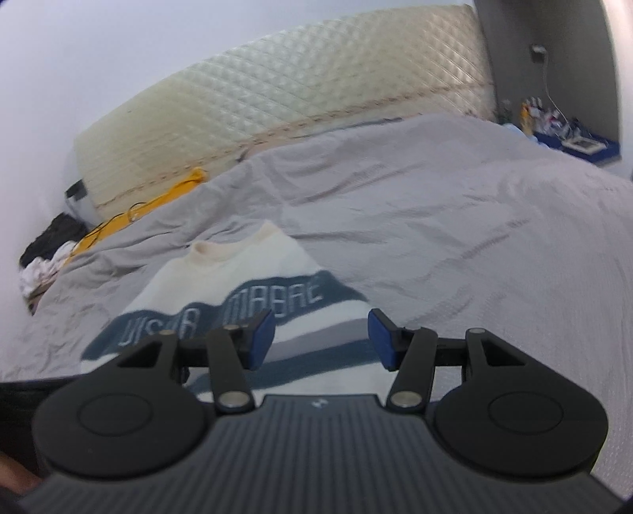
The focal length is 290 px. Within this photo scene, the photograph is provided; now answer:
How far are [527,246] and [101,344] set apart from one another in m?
0.644

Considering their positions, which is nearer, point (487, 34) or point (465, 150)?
point (465, 150)

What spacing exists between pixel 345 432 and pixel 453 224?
0.463 meters

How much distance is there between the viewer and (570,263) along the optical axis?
28.9 cm

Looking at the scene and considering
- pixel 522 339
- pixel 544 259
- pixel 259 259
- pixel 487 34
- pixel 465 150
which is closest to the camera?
pixel 522 339

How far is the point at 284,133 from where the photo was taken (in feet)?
3.242

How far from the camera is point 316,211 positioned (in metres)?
0.638

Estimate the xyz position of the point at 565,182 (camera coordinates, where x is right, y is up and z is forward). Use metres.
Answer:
(0.491, 0.126, 0.432)

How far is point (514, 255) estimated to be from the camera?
34.8 centimetres

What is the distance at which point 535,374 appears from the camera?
54 millimetres

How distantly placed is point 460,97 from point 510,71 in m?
0.341

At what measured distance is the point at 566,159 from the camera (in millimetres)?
514

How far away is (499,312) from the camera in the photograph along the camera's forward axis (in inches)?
11.12

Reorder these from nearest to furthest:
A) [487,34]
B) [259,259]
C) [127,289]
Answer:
[259,259] → [127,289] → [487,34]

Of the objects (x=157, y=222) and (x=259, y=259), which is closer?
(x=259, y=259)

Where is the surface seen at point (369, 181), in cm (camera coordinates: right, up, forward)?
(11.4, 15.5, 69.8)

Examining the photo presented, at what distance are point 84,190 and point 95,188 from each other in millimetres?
209

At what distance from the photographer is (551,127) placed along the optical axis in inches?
37.56

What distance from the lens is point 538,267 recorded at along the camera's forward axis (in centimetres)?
31.1

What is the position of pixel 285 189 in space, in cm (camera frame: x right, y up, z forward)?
(-9.5, 13.8, 72.4)

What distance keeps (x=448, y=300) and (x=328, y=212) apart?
14.03 inches

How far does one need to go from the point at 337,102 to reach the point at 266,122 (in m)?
0.265
